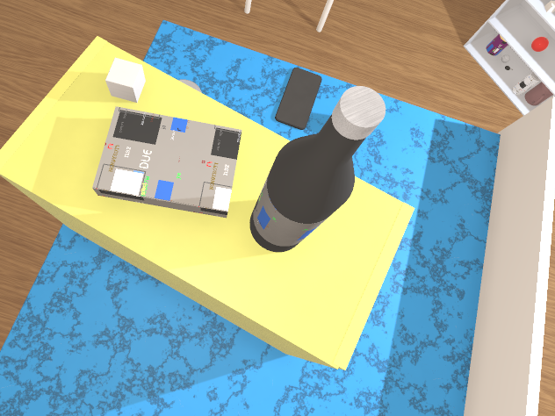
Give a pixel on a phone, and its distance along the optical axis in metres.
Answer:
(299,98), 0.974 metres

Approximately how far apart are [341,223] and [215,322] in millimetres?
381

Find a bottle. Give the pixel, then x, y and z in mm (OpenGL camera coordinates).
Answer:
(314, 173), at (29, 28, -322)

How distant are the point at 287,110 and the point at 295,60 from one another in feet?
3.753

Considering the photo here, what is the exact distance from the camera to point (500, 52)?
7.288 feet

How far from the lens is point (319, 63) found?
2.009 m

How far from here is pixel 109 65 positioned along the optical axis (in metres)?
0.566

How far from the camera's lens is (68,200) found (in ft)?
1.638

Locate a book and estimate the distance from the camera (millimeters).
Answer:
(169, 162), 508 millimeters

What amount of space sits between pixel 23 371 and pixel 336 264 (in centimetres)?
62.1

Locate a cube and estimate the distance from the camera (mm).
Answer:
(126,80), 522 mm

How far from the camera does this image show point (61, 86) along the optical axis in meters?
0.543

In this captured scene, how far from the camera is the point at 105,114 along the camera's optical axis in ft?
1.782

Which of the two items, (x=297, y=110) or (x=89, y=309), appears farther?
(x=297, y=110)

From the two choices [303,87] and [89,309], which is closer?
[89,309]

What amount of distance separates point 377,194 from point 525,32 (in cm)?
197.6

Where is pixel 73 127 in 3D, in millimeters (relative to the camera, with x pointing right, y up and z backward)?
(-283, 112, -529)

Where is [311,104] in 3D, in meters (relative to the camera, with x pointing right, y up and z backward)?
(0.081, 0.250, -0.975)

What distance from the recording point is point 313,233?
0.548 meters

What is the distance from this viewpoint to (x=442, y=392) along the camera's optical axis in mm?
840

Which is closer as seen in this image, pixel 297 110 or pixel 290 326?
pixel 290 326
